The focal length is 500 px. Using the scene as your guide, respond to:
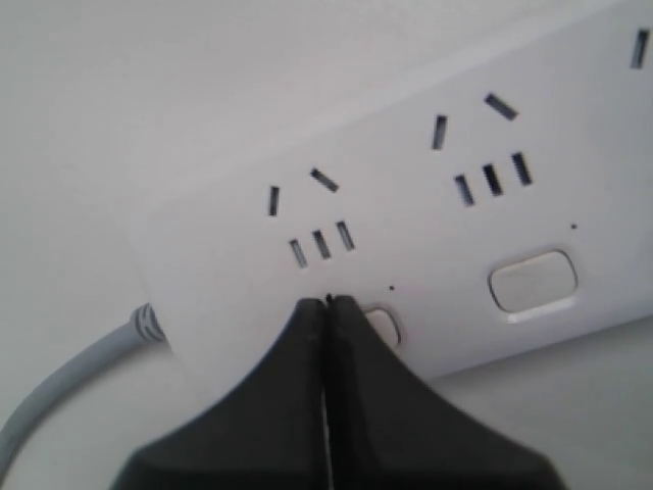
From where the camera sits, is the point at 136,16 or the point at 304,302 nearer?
the point at 304,302

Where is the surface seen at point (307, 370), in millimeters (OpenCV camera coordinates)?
(-3, 24, 82)

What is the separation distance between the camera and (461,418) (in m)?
0.068

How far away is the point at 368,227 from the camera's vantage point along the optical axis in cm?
12.4

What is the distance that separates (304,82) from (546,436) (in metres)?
0.130

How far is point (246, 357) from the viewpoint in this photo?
137 millimetres

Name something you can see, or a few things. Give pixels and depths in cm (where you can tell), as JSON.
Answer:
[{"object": "switch", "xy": [386, 325], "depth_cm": 11.8}, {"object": "power strip", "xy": [429, 219], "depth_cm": 12.1}, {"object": "grey cord", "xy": [51, 391]}]

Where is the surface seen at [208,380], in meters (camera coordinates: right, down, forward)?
(-0.032, 0.044, 0.140)

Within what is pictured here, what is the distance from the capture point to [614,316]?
11.9 centimetres

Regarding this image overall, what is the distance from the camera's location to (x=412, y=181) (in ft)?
0.393

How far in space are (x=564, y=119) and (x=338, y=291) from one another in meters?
0.066

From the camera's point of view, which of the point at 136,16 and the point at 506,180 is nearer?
the point at 506,180

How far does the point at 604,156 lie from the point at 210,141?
105 millimetres

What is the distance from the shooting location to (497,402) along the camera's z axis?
0.516 feet

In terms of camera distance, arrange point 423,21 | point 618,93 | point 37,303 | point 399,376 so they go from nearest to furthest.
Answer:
1. point 399,376
2. point 618,93
3. point 423,21
4. point 37,303

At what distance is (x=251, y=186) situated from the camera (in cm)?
12.8

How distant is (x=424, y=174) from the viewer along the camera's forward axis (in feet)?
0.391

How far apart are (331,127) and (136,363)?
0.112 metres
